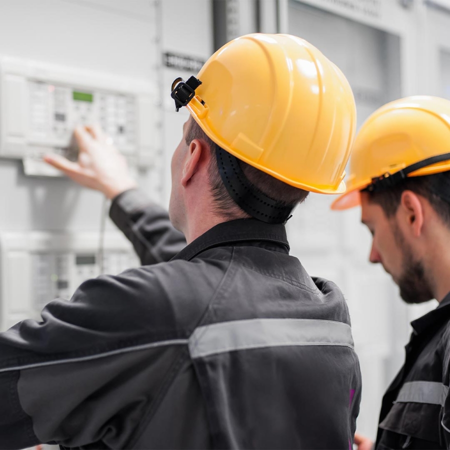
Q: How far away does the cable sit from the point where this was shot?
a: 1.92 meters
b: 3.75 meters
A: a
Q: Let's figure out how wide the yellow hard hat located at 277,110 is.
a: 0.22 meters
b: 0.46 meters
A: a
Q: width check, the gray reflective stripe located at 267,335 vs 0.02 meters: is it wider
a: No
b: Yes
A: b
